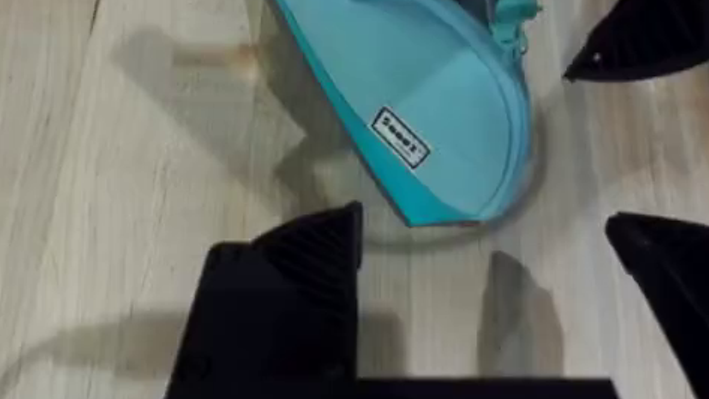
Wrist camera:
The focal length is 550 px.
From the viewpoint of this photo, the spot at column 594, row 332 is 11.9 inches away.
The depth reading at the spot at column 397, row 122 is 10.5 inches.
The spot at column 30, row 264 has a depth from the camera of 10.4 inches.
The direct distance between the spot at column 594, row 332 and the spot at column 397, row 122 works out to 6.4 inches.
